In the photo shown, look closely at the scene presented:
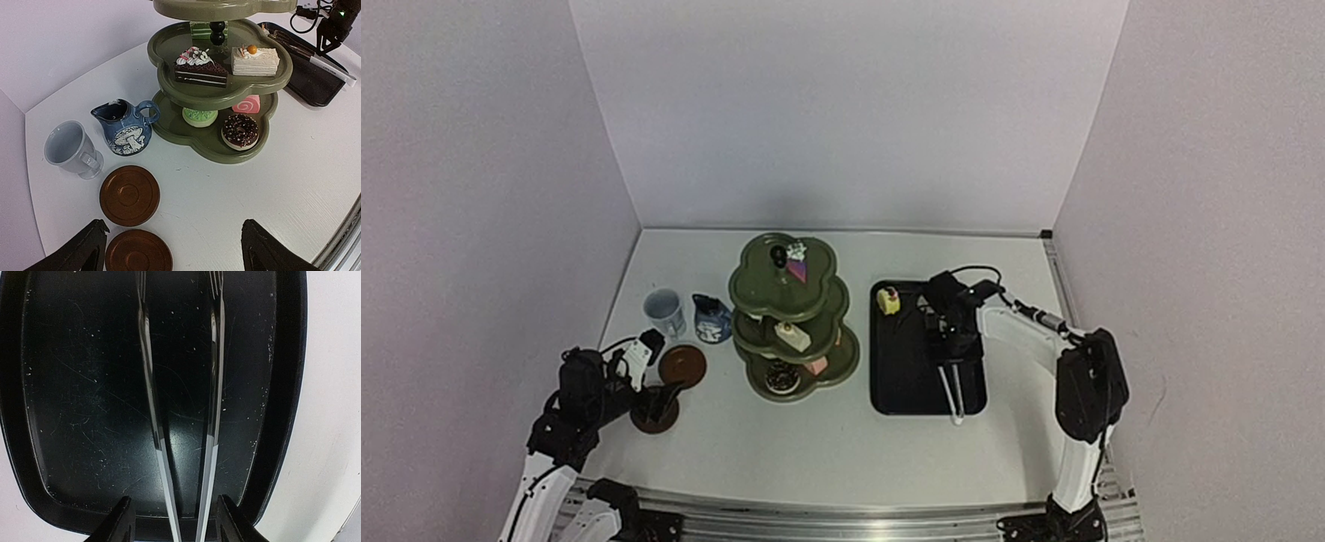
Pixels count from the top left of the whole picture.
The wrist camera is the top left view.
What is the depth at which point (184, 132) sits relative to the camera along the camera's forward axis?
0.365 meters

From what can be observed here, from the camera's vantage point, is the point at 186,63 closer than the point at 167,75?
Yes

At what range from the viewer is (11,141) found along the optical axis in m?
0.370

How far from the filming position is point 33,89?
0.479 meters

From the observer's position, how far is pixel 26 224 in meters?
0.274

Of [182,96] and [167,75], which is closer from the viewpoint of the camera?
[182,96]

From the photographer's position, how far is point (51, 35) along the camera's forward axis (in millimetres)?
413

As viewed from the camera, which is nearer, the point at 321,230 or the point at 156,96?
the point at 321,230

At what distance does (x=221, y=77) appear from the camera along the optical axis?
234 mm

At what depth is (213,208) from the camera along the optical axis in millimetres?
289

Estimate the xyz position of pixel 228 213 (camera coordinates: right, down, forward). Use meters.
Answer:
(0.084, 0.129, 0.280)

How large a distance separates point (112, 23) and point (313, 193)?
659 mm

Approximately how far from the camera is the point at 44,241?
279mm

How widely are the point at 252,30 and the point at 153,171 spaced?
0.324m

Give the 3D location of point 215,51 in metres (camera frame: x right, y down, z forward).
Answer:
(0.061, -0.125, 0.274)

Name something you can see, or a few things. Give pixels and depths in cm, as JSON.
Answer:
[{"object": "stand", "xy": [225, 97], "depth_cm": 22.8}]

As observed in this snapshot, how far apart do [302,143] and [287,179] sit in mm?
86

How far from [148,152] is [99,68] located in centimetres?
34.4
